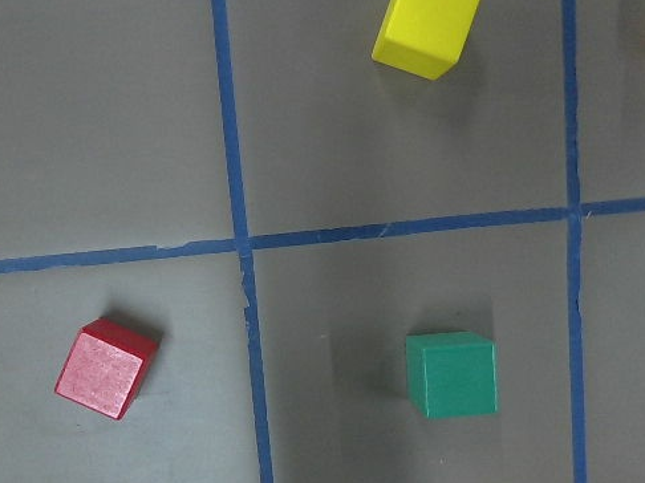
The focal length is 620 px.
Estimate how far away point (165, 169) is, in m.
0.441
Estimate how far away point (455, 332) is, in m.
0.455
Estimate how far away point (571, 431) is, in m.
0.469
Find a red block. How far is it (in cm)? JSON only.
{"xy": [108, 370], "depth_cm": 40.8}
